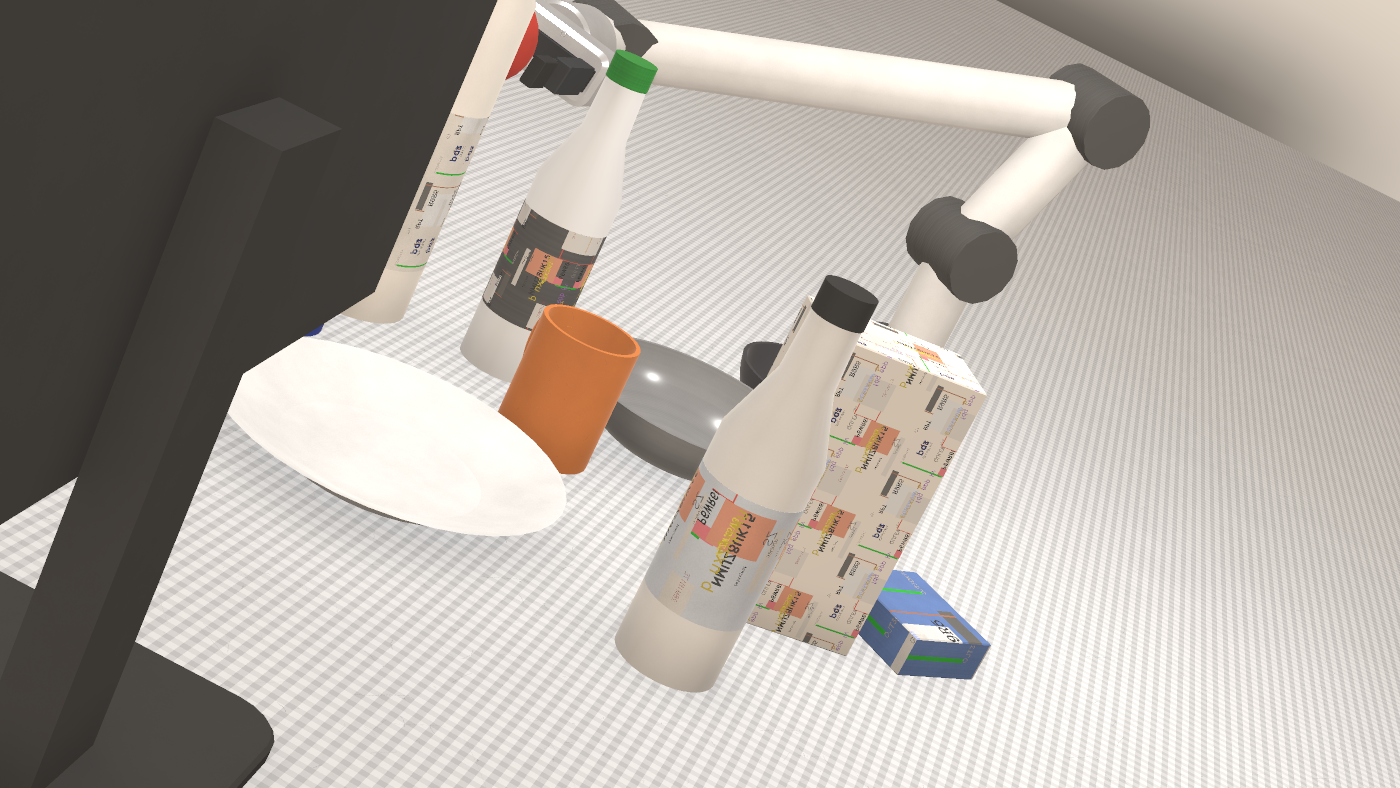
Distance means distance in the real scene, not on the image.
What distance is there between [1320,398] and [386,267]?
61.53 inches

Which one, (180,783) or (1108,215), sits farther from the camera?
(1108,215)

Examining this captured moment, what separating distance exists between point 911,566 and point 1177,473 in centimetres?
61.2

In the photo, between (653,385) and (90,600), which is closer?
(90,600)

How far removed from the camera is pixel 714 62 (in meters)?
1.69

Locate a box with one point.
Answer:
(921, 631)

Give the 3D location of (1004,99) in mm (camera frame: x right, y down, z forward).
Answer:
(256, -248, 1700)

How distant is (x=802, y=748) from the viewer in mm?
1074

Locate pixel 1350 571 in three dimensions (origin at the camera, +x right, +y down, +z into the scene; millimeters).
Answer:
(603, 165, 1872)

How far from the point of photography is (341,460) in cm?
113.3

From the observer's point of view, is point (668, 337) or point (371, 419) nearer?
point (371, 419)

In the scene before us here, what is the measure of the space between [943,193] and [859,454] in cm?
156.6

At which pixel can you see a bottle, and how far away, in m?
[743,503], 1.034 m

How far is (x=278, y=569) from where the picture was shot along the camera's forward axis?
3.283ft

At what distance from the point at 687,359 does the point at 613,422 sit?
0.488 feet

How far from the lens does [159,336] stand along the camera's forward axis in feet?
2.23

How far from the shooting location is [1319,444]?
2301 millimetres

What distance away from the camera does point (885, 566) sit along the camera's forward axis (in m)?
1.18

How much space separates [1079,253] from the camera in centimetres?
271.2
